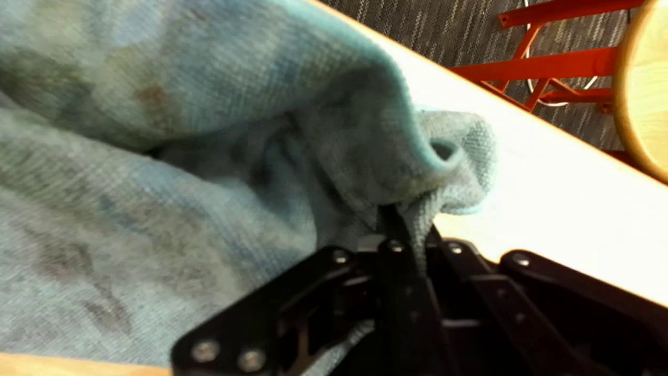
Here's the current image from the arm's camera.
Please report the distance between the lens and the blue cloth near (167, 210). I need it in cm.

about 13.6 centimetres

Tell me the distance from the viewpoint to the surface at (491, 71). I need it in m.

about 0.848 metres

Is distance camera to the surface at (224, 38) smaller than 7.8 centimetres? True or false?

false

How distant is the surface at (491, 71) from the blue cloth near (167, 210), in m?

about 0.856 metres

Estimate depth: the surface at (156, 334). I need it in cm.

about 14.5 centimetres

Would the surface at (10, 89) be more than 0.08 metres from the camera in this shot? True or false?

true

